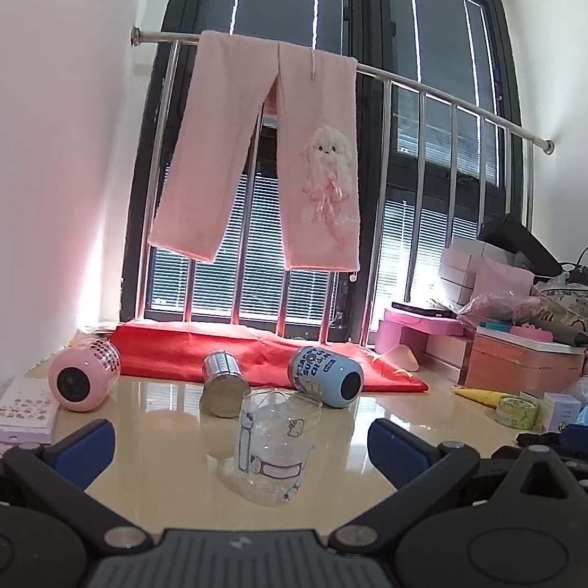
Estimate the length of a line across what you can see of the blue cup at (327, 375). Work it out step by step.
True size: about 12.9 cm
Opposite edges: (291, 358), (360, 392)
Apparent size = sqrt((360 - 291)^2 + (392 - 358)^2) = 77 px
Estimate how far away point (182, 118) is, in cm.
101.5
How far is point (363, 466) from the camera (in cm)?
41.9
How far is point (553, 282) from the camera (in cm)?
84.9
